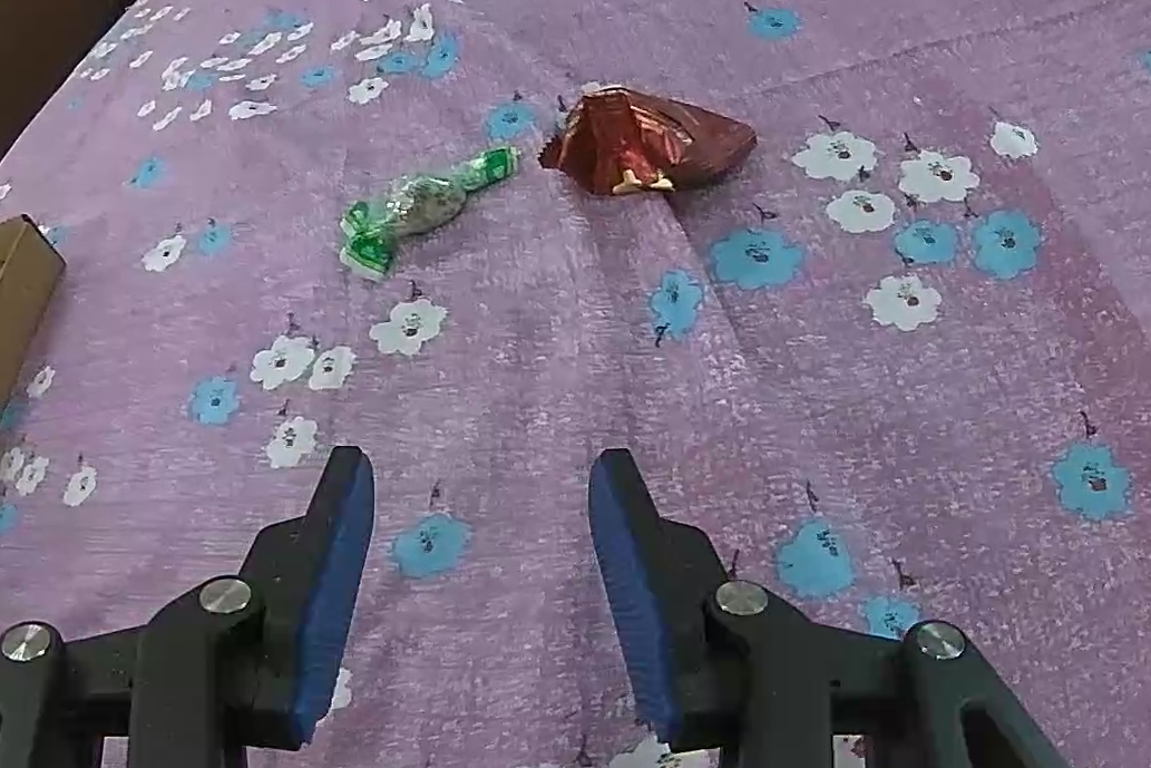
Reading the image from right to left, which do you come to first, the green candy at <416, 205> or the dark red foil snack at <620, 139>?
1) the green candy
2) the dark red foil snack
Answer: 2) the dark red foil snack
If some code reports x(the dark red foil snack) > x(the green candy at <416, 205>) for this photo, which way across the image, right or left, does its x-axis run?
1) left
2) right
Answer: 2) right
